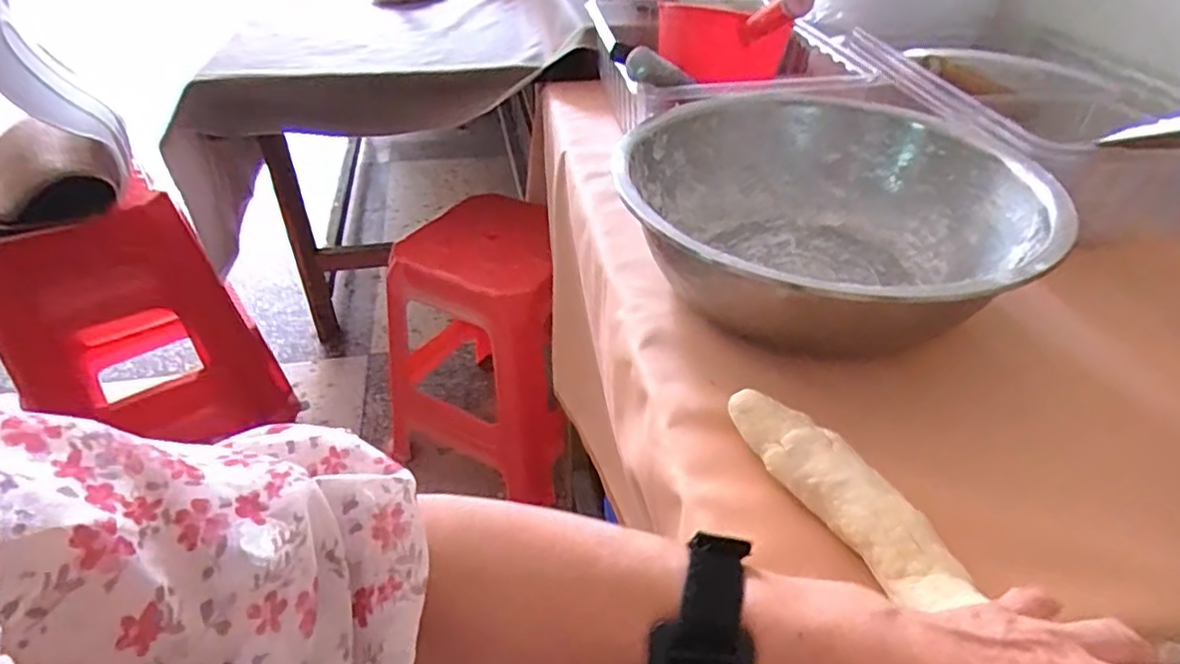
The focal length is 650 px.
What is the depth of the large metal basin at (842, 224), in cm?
57.0
